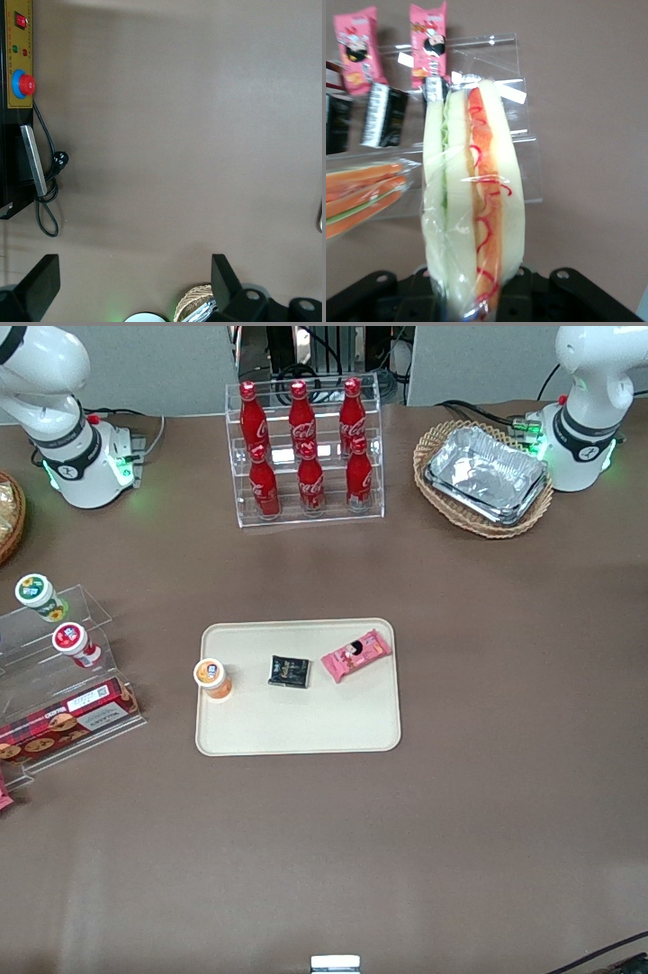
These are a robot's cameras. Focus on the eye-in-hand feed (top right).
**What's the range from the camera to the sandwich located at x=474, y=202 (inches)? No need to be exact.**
5 in

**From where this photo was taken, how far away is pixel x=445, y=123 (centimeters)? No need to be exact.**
16 cm

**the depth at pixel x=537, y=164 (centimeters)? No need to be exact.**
44 cm

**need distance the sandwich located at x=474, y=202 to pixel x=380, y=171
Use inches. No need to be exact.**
7 in

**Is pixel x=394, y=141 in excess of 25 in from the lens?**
no

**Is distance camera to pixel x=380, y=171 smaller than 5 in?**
no

